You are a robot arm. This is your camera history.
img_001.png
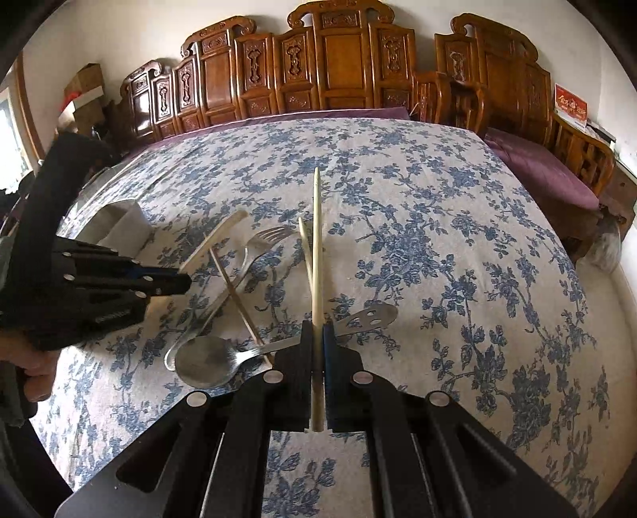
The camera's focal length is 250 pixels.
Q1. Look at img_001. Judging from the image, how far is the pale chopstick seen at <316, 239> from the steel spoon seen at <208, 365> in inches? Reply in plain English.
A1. The estimated distance from the steel spoon seen at <208, 365> to the pale chopstick seen at <316, 239> is 4.6 inches.

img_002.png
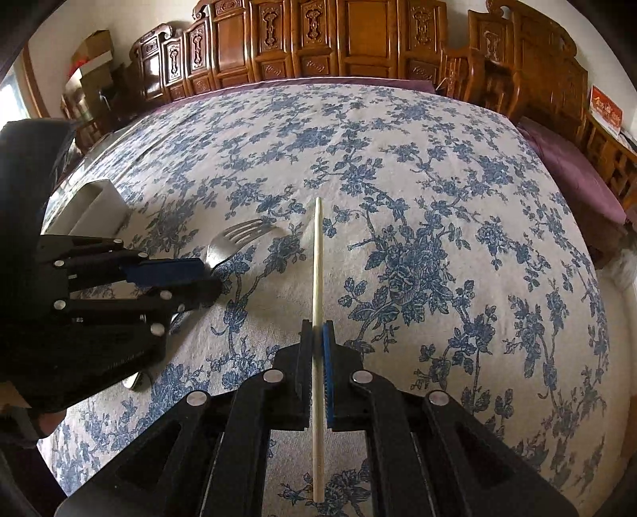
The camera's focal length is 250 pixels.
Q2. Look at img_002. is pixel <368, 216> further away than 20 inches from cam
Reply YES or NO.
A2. NO

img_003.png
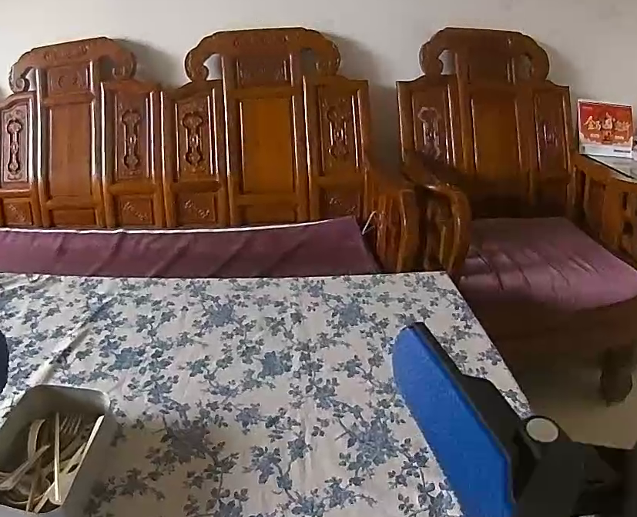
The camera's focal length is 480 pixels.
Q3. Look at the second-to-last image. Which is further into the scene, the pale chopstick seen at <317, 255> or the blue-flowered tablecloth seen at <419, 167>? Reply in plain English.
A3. For the pale chopstick seen at <317, 255> versus the blue-flowered tablecloth seen at <419, 167>, the deeper object is the blue-flowered tablecloth.

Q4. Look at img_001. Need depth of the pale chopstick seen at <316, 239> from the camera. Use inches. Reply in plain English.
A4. The camera is separated from the pale chopstick seen at <316, 239> by 6.6 inches.

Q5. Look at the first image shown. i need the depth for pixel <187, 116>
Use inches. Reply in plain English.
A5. The distance from the camera to pixel <187, 116> is 45.4 inches.

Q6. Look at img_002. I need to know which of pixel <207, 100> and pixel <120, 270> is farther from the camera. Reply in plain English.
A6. Of the two, pixel <207, 100> and pixel <120, 270>, the farther is pixel <207, 100>.

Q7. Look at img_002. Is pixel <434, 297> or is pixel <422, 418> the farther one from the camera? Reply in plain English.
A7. Between pixel <434, 297> and pixel <422, 418>, the more distant from the lens is pixel <434, 297>.

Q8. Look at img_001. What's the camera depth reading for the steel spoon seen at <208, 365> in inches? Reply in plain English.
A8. From where the picture was taken, the steel spoon seen at <208, 365> is about 5.9 inches away.

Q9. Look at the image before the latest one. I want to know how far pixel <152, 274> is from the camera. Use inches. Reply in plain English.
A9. From the look of it, pixel <152, 274> is 5.1 inches from the camera.

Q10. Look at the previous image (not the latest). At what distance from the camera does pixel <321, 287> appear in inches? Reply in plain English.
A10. The range from the camera to pixel <321, 287> is 5.7 inches.

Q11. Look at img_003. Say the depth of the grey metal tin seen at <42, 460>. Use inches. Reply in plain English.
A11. The distance from the camera to the grey metal tin seen at <42, 460> comes out to 18.0 inches.

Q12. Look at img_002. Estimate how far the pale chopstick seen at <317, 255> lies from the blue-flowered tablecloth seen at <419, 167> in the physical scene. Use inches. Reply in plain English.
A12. The pale chopstick seen at <317, 255> lies at a distance from the blue-flowered tablecloth seen at <419, 167> of about 6.3 inches.

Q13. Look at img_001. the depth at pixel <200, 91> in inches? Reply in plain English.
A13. Pixel <200, 91> appears at a camera distance of 41.3 inches.

